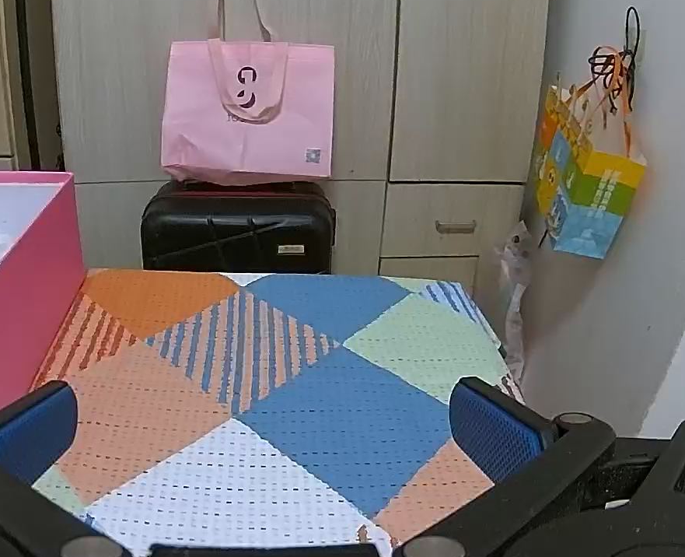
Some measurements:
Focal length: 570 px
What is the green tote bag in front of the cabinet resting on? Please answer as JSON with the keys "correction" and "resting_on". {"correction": "The tote bag is pink, not green.", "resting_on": "a black suitcase"}
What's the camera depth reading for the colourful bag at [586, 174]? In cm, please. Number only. 85.5
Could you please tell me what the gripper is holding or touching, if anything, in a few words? Nothing; the gripper is empty.
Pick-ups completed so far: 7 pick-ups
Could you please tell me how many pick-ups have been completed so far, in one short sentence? So far, 7 pick-ups have been completed.
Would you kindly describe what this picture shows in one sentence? Past the two open gripper fingers is a surface covered with a colourful patchwork-patterned cloth, with a pink tote bag on a black suitcase in front of a pale wooden cabinet, a pink box-like object on the left and a colourful bag hanging on the right wall.
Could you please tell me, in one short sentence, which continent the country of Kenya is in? Kenya is in Africa.
